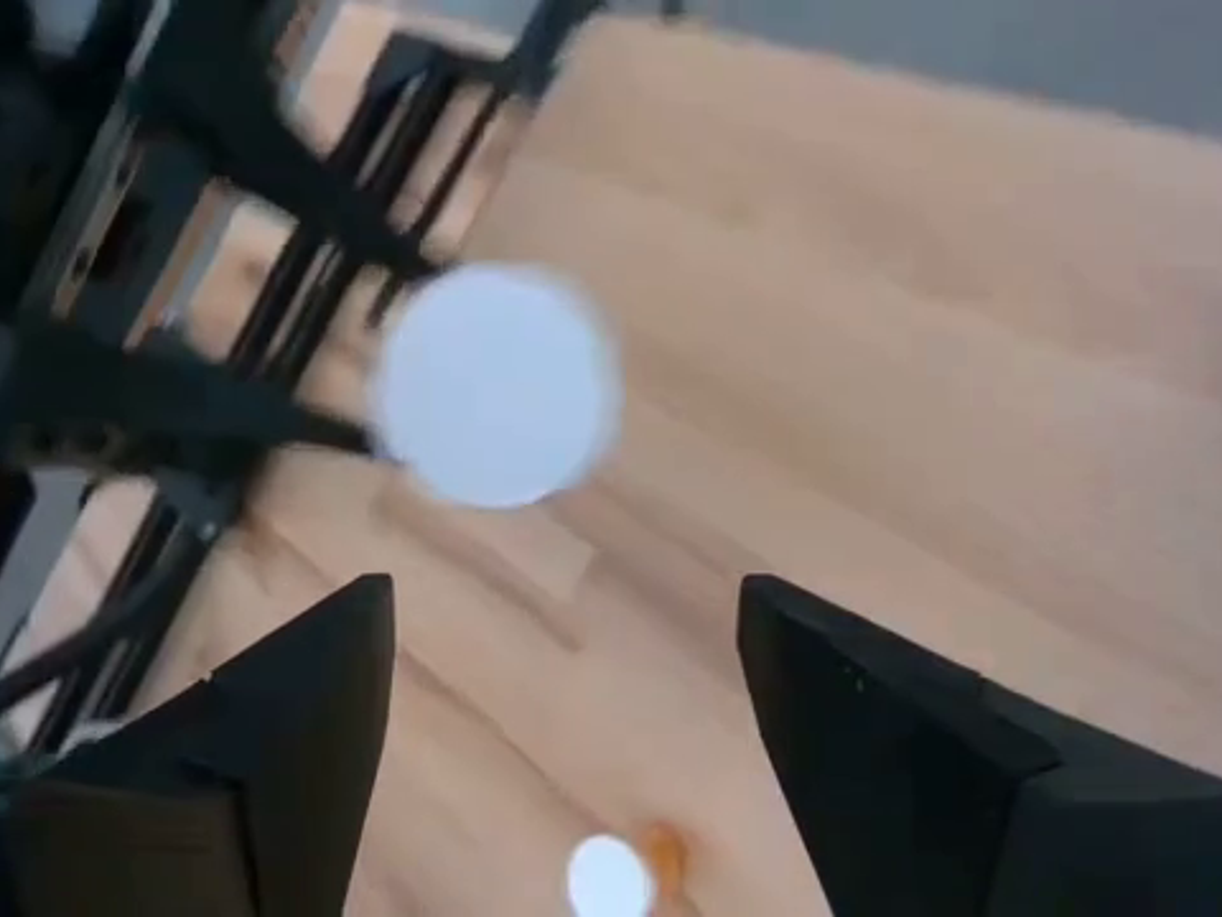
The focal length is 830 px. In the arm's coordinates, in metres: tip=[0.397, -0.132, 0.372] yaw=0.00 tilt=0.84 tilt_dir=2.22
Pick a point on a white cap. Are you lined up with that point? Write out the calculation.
White cap: pixel (495, 390)
Going straight down, the gripper lands at: (888, 665)
Offset right in the image ≈ -0.029 m
Offset up in the image ≈ 0.044 m
Image right, in the arm's axes = (cos(yaw), sin(yaw)) = (cos(0.00), sin(0.00)) = (1.000, 0.000)
Image up, in the arm's axes = (-sin(yaw), cos(yaw)) = (0.000, 1.000)
Move = offset right · image right + offset up · image up = -0.029 · (1.000, 0.000) + 0.044 · (0.000, 1.000) = (-0.029, 0.044) m
Goal = tip + move = (0.397, -0.132) + (-0.029, 0.044) = (0.368, -0.088) m
Length of the move = √((-0.029)² + 0.044²) = 0.053 m
Lined up (within 0.02 m)? 0.053 ≥ 0.02, so no
